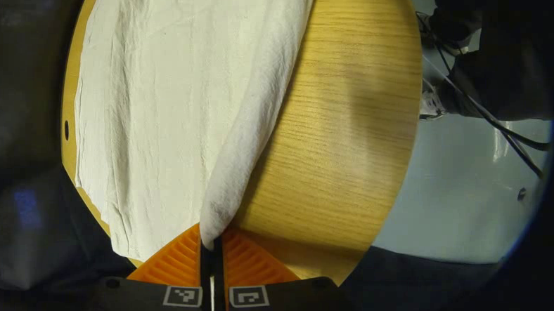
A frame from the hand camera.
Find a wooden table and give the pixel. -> (350, 107)
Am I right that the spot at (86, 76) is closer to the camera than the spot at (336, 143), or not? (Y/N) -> N
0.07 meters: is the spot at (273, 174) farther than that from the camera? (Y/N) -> Y
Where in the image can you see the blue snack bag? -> I don't see the blue snack bag anywhere in the frame.
